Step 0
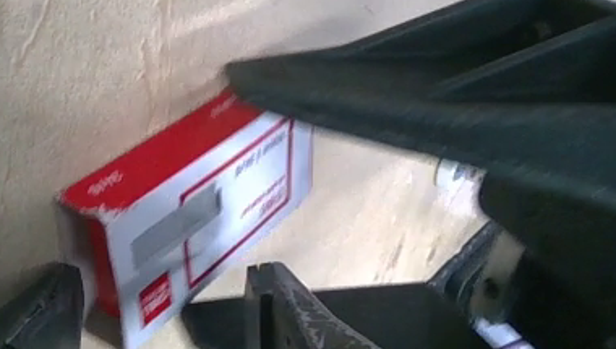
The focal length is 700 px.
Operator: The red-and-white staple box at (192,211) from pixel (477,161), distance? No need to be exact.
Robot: 62 mm
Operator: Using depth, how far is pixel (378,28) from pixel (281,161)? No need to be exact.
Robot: 84 mm
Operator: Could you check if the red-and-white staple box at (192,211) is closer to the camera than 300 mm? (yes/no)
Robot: yes
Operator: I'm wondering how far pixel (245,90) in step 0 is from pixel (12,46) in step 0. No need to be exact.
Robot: 43 mm
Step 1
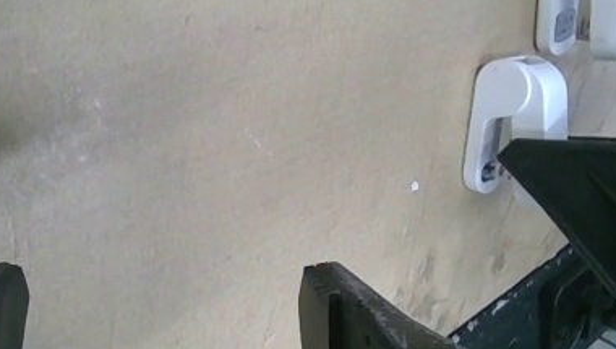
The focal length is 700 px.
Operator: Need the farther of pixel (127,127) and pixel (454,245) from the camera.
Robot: pixel (454,245)
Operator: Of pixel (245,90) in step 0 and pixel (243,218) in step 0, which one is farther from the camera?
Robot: pixel (243,218) in step 0
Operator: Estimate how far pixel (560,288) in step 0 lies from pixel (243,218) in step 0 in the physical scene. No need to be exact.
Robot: 85 mm
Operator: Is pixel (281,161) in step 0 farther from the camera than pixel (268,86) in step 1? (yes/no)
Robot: no
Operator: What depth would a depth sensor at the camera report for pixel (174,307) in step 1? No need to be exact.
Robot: 229 mm
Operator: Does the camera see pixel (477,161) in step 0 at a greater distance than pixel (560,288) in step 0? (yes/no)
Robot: no
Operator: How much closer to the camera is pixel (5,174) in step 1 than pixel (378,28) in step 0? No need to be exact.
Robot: 69 mm
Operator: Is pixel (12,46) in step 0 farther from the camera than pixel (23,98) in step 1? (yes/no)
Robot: no
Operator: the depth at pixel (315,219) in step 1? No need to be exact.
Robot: 272 mm
